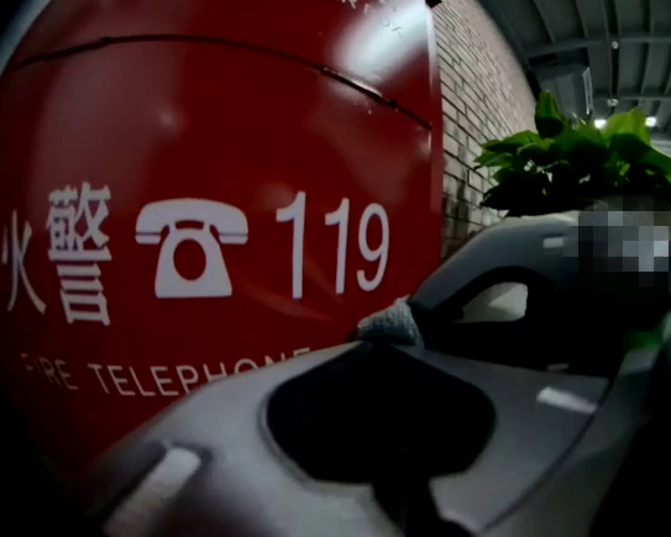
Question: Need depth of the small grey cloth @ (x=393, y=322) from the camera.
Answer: 0.089 m

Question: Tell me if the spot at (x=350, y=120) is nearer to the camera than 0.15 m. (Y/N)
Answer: Y

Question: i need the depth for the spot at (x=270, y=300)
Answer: 0.086 m

